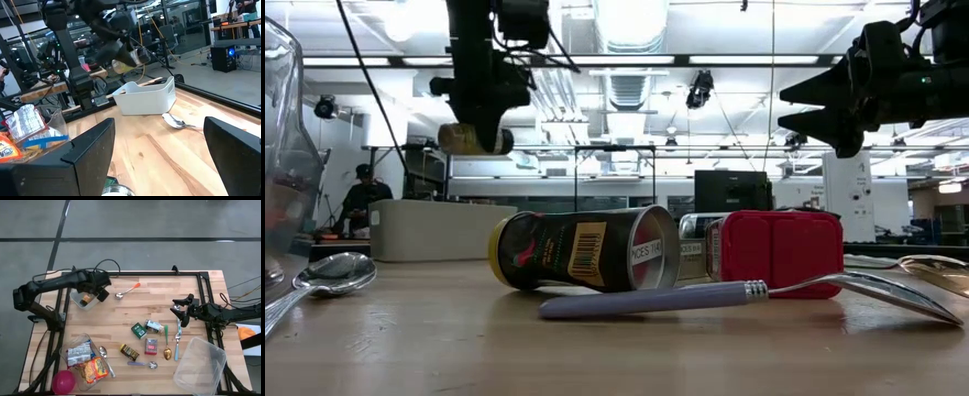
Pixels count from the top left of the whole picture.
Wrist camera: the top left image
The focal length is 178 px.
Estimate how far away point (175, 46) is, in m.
4.812
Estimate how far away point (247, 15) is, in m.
2.948
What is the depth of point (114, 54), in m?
0.410
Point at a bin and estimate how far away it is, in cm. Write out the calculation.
Pixel: (144, 98)
Edge pixels: (115, 101), (175, 94)
Size in pixels = √((175 - 115)² + (101 - 94)²) = 60 px
Physical size ≈ 20.3 cm
Depth = focal length · physical size / size in pixels = 178 · 20.3 / 60 = 60.2 cm
